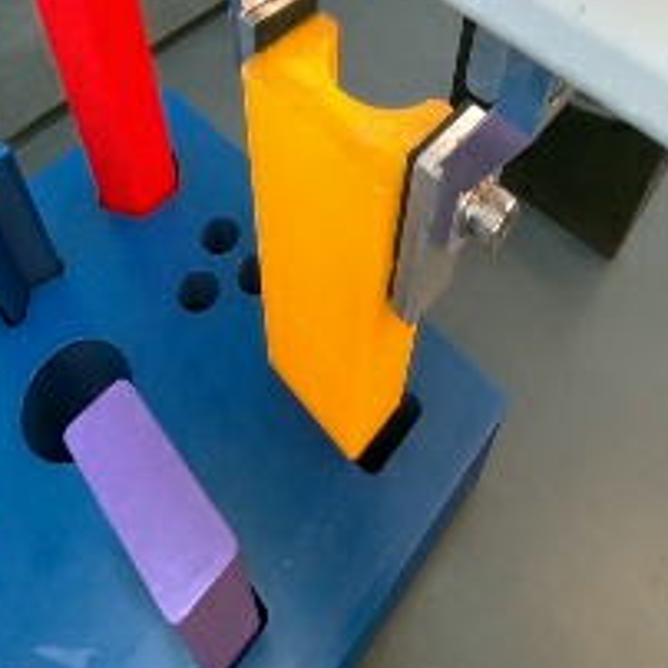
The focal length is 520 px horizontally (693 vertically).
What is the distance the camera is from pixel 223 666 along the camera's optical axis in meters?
0.155

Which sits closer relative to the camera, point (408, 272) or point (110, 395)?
point (408, 272)

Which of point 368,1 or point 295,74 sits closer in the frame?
point 295,74

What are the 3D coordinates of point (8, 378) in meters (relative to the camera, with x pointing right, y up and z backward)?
(-0.132, -0.014, -0.203)

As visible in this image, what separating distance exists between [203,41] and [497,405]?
32.8cm

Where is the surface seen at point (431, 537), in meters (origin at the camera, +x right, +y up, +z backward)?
(0.037, -0.058, -0.198)

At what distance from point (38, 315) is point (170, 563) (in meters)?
0.139

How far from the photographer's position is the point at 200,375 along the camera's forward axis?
20.6 centimetres

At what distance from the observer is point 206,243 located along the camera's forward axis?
0.249 m

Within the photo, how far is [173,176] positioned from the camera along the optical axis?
252 millimetres

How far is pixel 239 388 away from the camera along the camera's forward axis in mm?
204

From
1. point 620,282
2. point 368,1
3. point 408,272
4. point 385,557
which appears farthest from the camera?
point 368,1

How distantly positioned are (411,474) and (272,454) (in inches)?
2.00

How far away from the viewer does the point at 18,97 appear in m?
0.339

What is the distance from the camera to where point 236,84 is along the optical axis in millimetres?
380

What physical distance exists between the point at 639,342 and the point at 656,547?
86 millimetres

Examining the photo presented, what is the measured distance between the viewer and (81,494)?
0.182 m

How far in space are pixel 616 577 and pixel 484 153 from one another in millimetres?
182

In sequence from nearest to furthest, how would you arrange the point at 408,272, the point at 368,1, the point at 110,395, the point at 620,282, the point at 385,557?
1. the point at 408,272
2. the point at 110,395
3. the point at 385,557
4. the point at 620,282
5. the point at 368,1

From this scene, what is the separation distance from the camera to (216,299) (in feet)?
0.785

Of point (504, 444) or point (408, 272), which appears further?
point (504, 444)

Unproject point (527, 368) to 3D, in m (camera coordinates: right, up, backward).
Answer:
(0.099, -0.013, -0.271)

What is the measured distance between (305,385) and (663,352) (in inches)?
8.11
